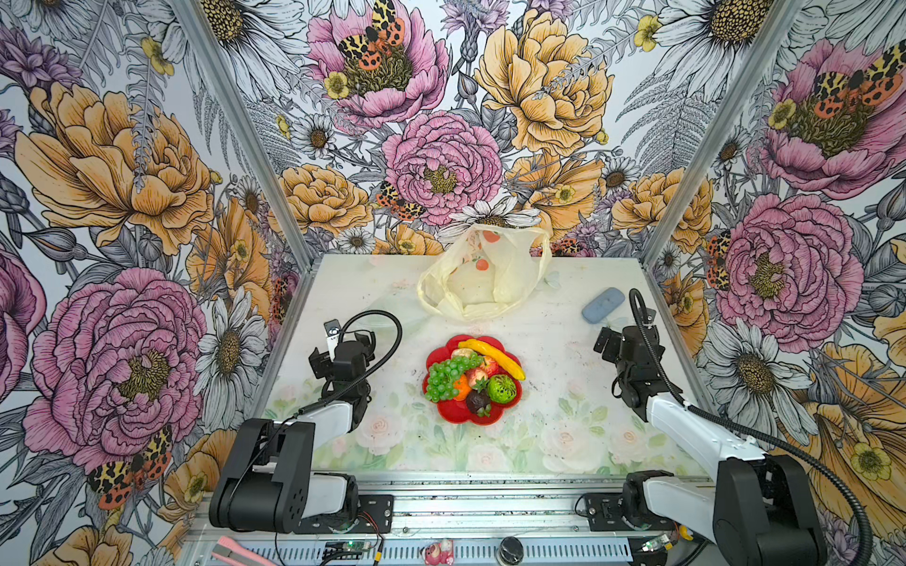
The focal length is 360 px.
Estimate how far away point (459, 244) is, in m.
1.03
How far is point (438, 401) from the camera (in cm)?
86.4
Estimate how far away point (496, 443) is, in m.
0.85
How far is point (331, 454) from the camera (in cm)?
83.8
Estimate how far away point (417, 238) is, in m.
1.21
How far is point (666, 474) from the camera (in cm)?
66.9
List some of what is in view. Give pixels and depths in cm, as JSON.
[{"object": "grey-blue oval case", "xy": [599, 308], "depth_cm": 106.8}]
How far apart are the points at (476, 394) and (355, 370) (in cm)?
30.2
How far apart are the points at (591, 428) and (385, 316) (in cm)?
56.8
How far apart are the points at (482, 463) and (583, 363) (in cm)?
38.5
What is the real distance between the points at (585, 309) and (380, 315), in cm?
63.1
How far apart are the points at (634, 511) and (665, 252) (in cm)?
83.0
